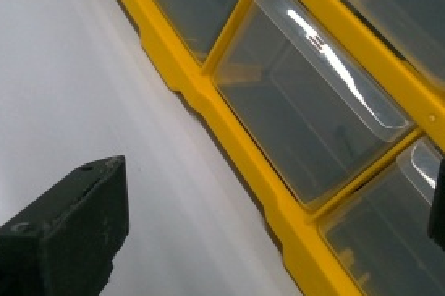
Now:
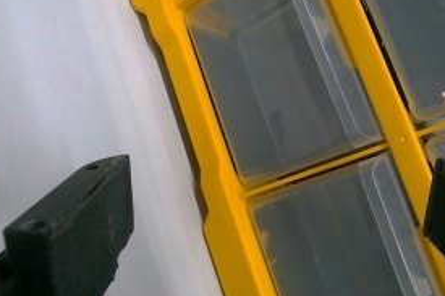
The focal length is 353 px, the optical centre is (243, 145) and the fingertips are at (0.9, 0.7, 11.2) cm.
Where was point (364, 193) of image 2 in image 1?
[413, 186]
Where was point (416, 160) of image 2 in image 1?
out of view
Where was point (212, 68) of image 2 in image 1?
[248, 114]
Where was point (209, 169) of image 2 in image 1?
[270, 205]
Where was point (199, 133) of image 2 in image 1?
[253, 176]
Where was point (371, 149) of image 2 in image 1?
[407, 138]
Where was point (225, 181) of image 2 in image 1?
[287, 212]
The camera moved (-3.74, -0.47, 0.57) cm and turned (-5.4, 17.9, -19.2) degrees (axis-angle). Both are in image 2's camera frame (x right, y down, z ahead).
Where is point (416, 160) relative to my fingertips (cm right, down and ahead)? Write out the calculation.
Match in image 1: out of view, so can't triangulate
Estimated depth ≈ 15.3 cm
Right of the camera = (x - centre x) · depth / focal length = (416 - 243) · 15.3 / 353 = 7.5 cm
Down from the camera = (y - centre y) · depth / focal length = (160 - 145) · 15.3 / 353 = 0.7 cm
From the fingertips = (right, down, depth) - fingertips = (7.5, 0.7, 15.3) - (0.9, 0.7, 11.2) = (6.6, 0.0, 4.1) cm
Would the fingertips close on that exact spot? no
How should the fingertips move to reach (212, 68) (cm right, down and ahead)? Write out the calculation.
Match in image 1: (248, 114)
Lens distortion: small
With the camera's turn undone = (248, 114) rotated by (5.4, -17.9, 19.2) degrees = (152, 63)
Shift in x = 152 - 212 = -60 px
Pixels from centre = 152 - 243 = -91 px
Depth = (focal length · move right - pixels from centre · move ahead) / shift = (353 · (-3.74) - (-91) · 0.57) / (-60) = (-1320.22 - (-51.87)) / (-60) = -1268.35 / (-60) = 21.1 cm
Right of the camera = (x - centre x) · depth / focal length = (212 - 243) · 21.1 / 353 = -1.9 cm
Down from the camera = (y - centre y) · depth / focal length = (68 - 145) · 21.1 / 353 = -4.6 cm
From the fingertips = (right, down, depth) - fingertips = (-1.9, -4.6, 21.1) - (0.9, 0.7, 11.2) = (-2.8, -5.3, 9.9) cm
Would the fingertips close on that exact spot? no
